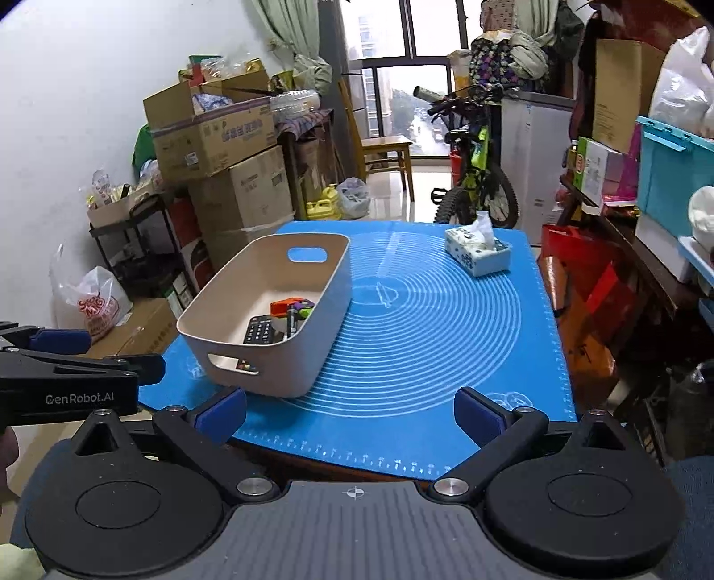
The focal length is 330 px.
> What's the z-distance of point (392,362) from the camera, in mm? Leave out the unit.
495
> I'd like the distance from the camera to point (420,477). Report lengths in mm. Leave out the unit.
346
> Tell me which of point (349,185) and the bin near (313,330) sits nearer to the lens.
bin near (313,330)
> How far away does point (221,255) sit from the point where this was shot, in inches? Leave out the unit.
53.9
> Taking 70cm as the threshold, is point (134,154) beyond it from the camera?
yes
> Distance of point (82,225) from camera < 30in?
no
